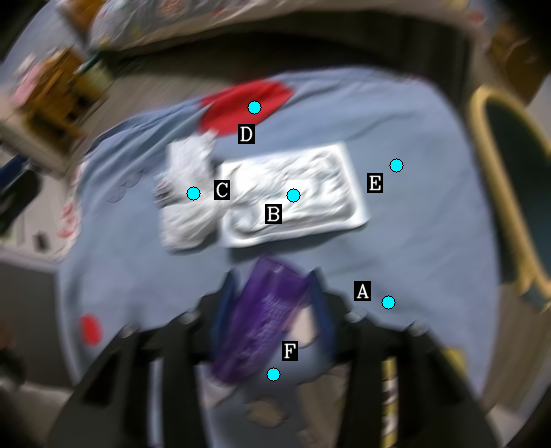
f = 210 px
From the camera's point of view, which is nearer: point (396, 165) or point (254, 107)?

Depth-wise, of point (396, 165) and point (254, 107), the nearer is point (396, 165).

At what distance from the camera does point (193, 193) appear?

The camera's distance to point (193, 193) comes out to 14.8 cm.

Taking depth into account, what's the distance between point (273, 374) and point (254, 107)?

As the crow flies, point (273, 374) to point (254, 107) is 22.0 cm.

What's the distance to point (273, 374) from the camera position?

Point (273, 374) lies at roughly 12.2 cm from the camera.

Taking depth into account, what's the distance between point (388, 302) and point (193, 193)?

Point (193, 193) lies at a distance from point (388, 302) of about 15.8 cm.

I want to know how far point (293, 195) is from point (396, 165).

Point (293, 195) and point (396, 165) are 8.7 cm apart.

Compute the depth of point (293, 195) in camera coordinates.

The camera's distance to point (293, 195) comes out to 13.6 cm.

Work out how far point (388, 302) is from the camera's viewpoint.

The camera is separated from point (388, 302) by 12.0 cm.

